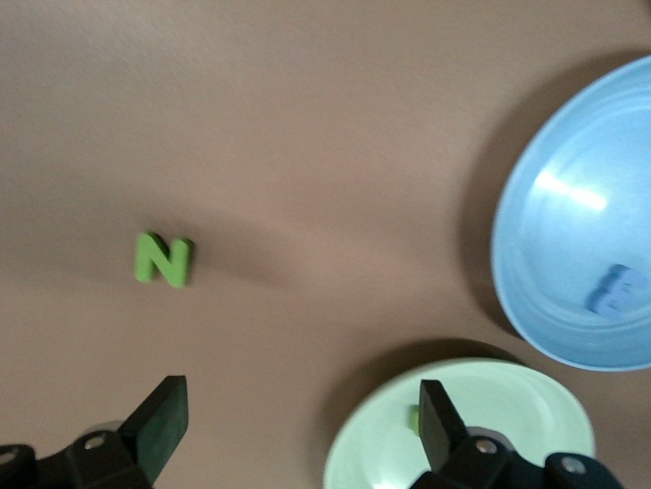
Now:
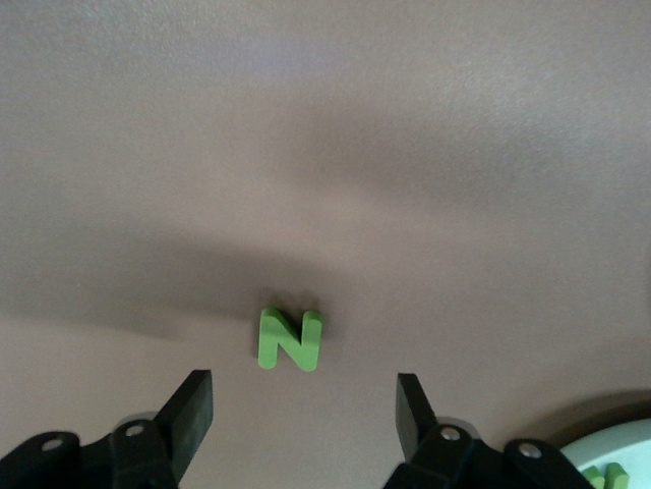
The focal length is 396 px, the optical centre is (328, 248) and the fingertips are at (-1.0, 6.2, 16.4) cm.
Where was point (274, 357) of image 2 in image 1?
[148, 272]
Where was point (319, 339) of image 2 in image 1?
[186, 261]
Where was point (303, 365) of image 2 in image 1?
[172, 281]
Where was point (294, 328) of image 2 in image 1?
[168, 252]
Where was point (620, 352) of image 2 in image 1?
[432, 302]
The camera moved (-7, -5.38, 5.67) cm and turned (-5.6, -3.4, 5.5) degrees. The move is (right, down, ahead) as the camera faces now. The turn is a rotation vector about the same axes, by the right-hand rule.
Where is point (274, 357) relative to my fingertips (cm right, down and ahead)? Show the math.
Same point in image 1: (148, 272)
Lens distortion: small
Corrected for the turn = (148, 272) rotated by (5.6, 3.4, -5.5) degrees = (177, 249)
Disparity in y = 249 - 357 = -108 px
Pixels from centre = 249 - 248 = 1 px
Depth = (focal length × move down - pixels from centre × move ahead) / disparity = (396 × (-5.38) - 1 × 5.67) / (-108) = (-2130.48 - 5.67) / (-108) = -2136.15 / (-108) = 19.8 cm
Right of the camera = (x - centre x) × depth / focal length = (274 - 328) × 19.8 / 396 = -2.7 cm
Down from the camera = (y - centre y) × depth / focal length = (357 - 248) × 19.8 / 396 = 5.5 cm
Offset = (right, down, depth) - fingertips = (-2.7, 5.5, 19.8) - (-1.0, 6.2, 16.4) = (-1.7, -0.7, 3.4) cm
Would closing now pinch that exact spot? no
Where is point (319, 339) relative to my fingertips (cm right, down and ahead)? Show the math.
Same point in image 1: (186, 261)
Lens distortion: small
Corrected for the turn = (186, 261) rotated by (5.6, 3.4, -5.5) degrees = (212, 235)
Disparity in x = 212 - 319 = -107 px
Pixels from centre = 212 - 328 = -116 px
Depth = (focal length × move right - pixels from centre × move ahead) / disparity = (396 × (-7) - (-116) × 5.67) / (-107) = (-2772 - (-657.72)) / (-107) = -2114.28 / (-107) = 19.8 cm
Right of the camera = (x - centre x) × depth / focal length = (319 - 328) × 19.8 / 396 = -0.5 cm
Down from the camera = (y - centre y) × depth / focal length = (339 - 248) × 19.8 / 396 = 4.5 cm
Offset = (right, down, depth) - fingertips = (-0.5, 4.5, 19.8) - (-1.0, 6.2, 16.4) = (0.5, -1.7, 3.4) cm
Would closing now pinch that exact spot? no
